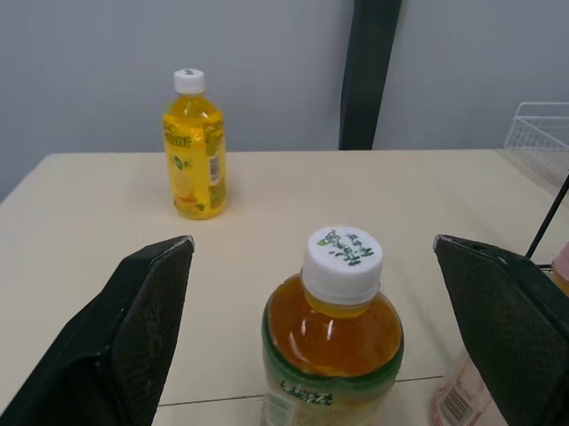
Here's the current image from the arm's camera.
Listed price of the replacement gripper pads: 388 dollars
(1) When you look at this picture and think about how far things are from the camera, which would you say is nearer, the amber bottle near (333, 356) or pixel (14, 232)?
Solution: The amber bottle near (333, 356).
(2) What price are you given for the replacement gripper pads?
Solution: The replacement gripper pads are listed at 388 dollars.
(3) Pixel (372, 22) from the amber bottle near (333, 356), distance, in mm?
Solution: Approximately 625 mm.
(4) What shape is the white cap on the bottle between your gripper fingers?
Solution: The cap is round, like a short cylinder.
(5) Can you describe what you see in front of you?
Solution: I see my two dark gripper fingers on either side of a white-capped bottle of amber liquid, with a yellow bottle farther back, a partly visible pink item on the right and a white wire basket near the far edge.
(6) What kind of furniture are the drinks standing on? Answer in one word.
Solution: Table
